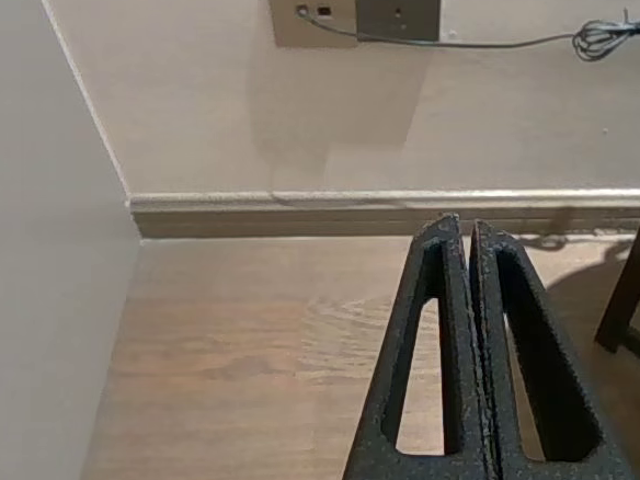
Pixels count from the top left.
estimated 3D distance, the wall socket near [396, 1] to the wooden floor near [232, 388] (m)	0.545
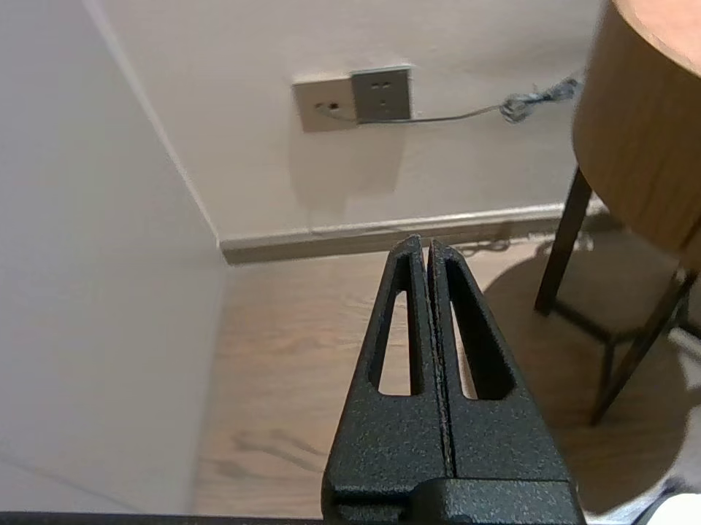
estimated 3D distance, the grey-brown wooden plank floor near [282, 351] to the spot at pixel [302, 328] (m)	0.063
